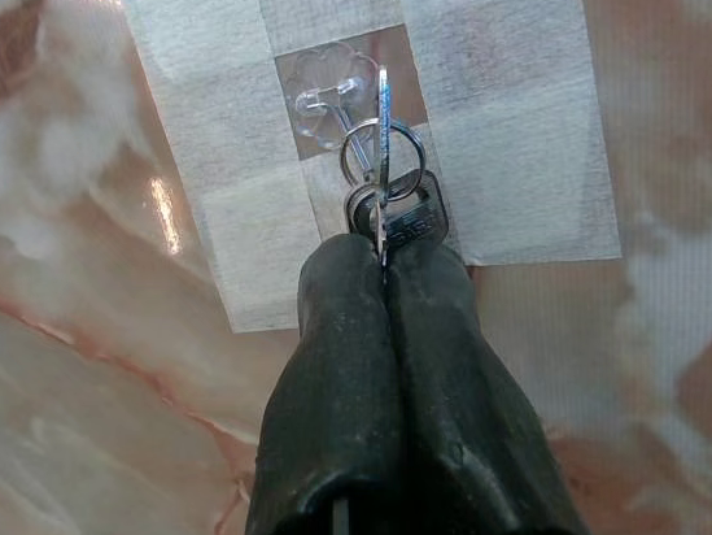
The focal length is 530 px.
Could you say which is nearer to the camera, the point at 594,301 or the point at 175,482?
the point at 594,301

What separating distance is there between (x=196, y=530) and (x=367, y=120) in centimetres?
16.3

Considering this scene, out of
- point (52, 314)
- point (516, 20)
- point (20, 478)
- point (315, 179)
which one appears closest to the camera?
point (516, 20)

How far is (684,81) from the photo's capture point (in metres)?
0.105

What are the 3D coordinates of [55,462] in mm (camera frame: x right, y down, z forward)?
(-115, 75, 199)

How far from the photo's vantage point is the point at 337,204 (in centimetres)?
13.1

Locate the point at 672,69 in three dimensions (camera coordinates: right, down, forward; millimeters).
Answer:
(64, -40, 105)

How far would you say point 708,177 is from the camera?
111 millimetres

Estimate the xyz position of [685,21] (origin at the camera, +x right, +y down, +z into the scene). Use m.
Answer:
(0.065, -0.048, 0.101)

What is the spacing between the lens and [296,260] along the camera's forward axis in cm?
14.0

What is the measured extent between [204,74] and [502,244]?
0.276 ft

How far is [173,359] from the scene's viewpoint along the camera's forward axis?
165 mm

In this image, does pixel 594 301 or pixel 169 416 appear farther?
pixel 169 416

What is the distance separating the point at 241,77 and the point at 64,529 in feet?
0.656

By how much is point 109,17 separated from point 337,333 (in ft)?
0.360

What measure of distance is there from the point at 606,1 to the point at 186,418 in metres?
0.164

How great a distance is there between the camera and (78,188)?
0.489ft

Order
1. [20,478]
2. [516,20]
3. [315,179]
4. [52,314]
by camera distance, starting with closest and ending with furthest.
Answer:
[516,20]
[315,179]
[52,314]
[20,478]

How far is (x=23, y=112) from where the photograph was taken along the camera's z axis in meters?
0.144

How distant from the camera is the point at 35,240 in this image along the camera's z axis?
6.30 inches

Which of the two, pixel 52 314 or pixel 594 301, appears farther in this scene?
pixel 52 314

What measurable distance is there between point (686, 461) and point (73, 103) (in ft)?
0.619

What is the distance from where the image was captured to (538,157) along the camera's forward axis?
0.117 metres
